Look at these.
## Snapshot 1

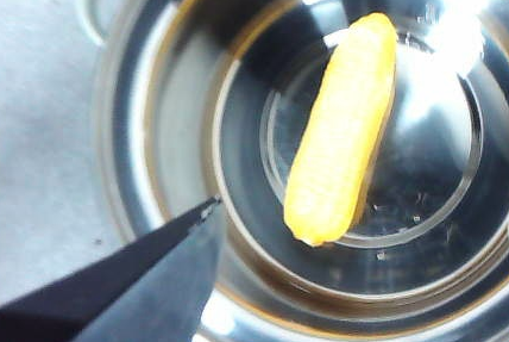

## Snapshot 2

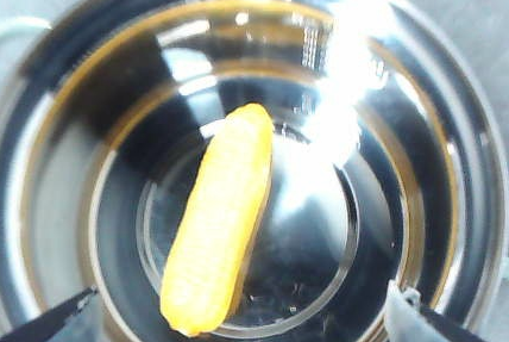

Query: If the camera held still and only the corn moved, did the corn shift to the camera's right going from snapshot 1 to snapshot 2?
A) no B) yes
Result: A) no
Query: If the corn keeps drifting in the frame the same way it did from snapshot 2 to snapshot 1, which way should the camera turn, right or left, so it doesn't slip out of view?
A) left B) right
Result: B) right
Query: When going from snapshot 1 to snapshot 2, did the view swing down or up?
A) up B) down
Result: A) up
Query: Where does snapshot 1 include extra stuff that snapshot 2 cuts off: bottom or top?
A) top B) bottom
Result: B) bottom
